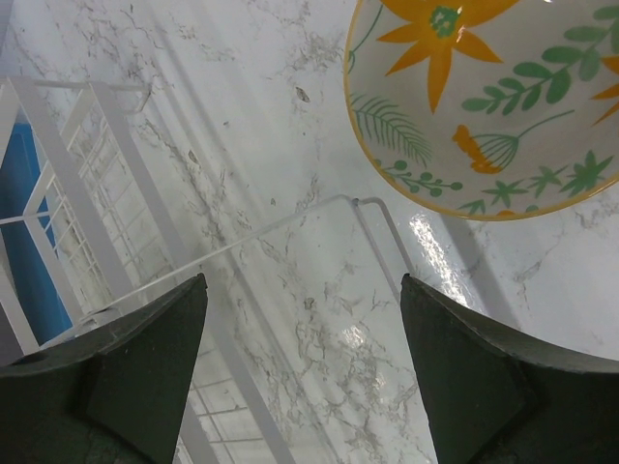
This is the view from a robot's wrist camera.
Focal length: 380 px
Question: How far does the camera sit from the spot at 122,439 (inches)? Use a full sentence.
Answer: Looking through the camera, the spot at 122,439 is about 3 in away.

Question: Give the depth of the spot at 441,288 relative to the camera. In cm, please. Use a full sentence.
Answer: The spot at 441,288 lies at roughly 22 cm from the camera.

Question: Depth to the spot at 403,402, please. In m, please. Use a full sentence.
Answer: The spot at 403,402 has a depth from the camera of 0.26 m.

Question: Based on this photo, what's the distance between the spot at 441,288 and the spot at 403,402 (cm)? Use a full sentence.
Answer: The distance separating the spot at 441,288 and the spot at 403,402 is roughly 9 cm.

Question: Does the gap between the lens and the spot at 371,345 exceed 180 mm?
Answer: yes

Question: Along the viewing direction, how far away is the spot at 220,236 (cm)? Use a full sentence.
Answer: In this image, the depth of the spot at 220,236 is roughly 33 cm.

